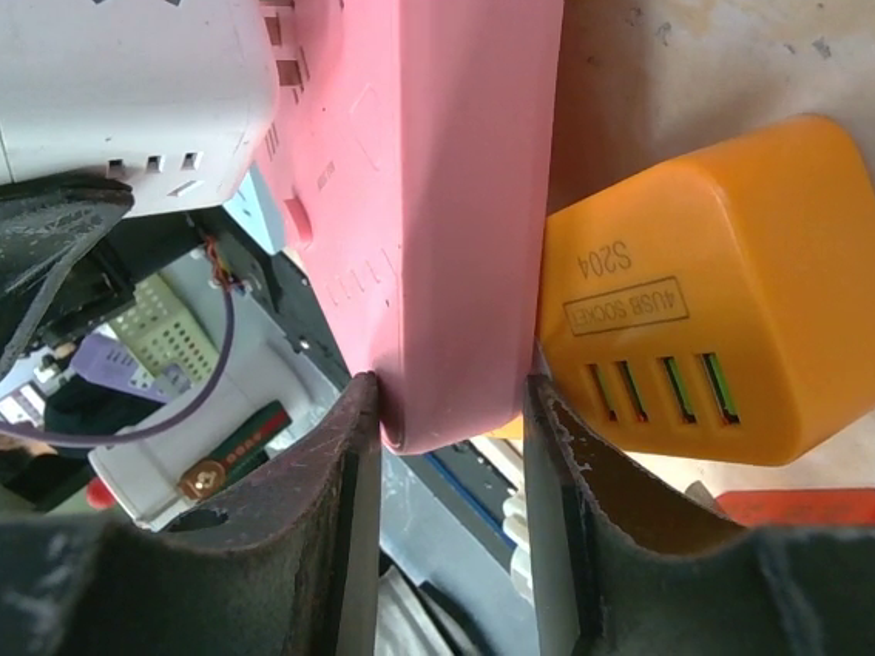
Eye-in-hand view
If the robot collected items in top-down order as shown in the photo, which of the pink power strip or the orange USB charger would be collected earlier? the pink power strip
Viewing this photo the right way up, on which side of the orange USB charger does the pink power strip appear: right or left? left
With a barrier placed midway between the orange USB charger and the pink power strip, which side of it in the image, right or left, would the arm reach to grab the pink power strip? left
